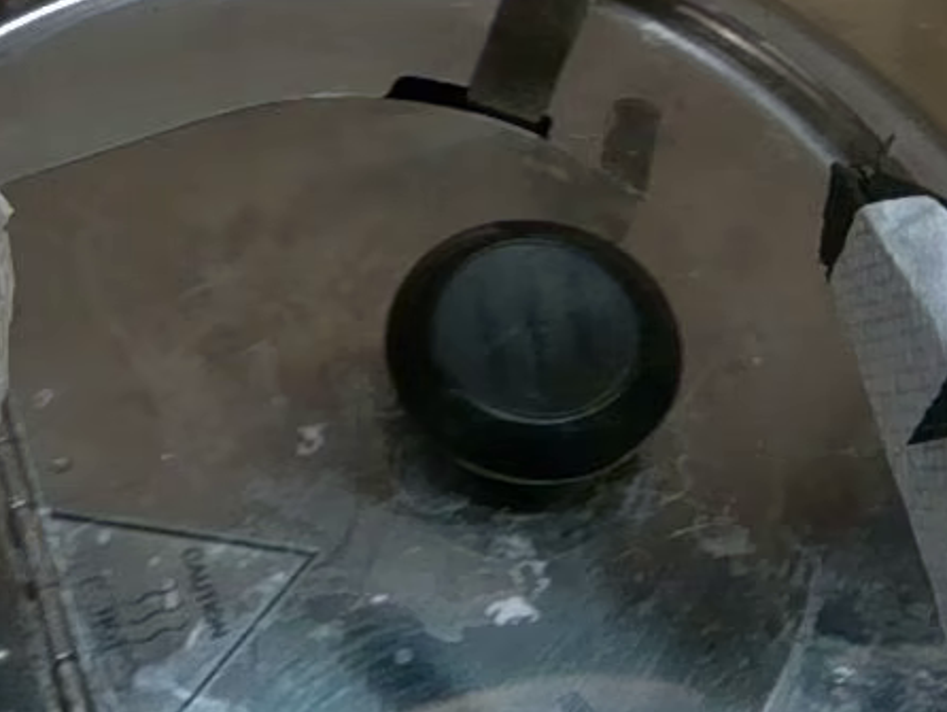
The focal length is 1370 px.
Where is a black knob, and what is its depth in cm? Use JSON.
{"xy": [536, 336], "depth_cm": 19.8}
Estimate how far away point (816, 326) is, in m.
0.222
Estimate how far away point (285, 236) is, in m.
0.238
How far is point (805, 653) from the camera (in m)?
0.195
